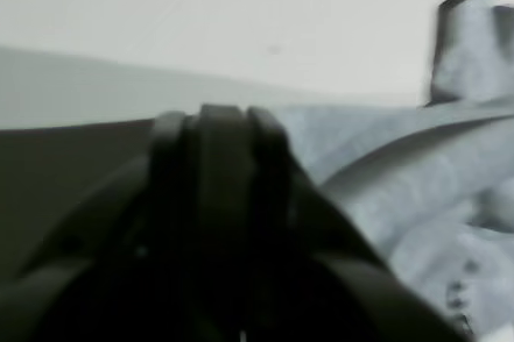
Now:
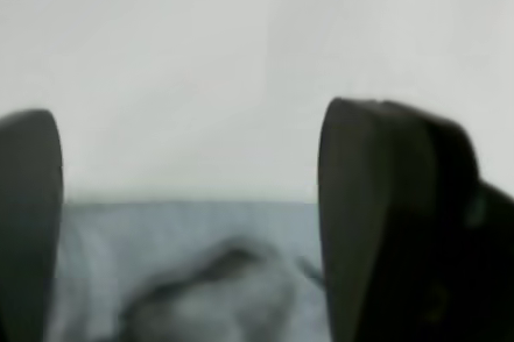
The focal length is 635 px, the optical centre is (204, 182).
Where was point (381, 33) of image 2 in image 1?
out of view
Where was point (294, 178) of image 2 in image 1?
hidden
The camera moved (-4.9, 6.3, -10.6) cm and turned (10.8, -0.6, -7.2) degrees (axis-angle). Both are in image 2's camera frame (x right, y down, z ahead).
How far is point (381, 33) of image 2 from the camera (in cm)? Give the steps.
Same point in image 1: out of view, so can't triangulate
Depth by eye ≈ 40.5 cm
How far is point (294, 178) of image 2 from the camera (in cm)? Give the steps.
Same point in image 1: hidden, so can't triangulate
Depth by eye ≈ 33.7 cm
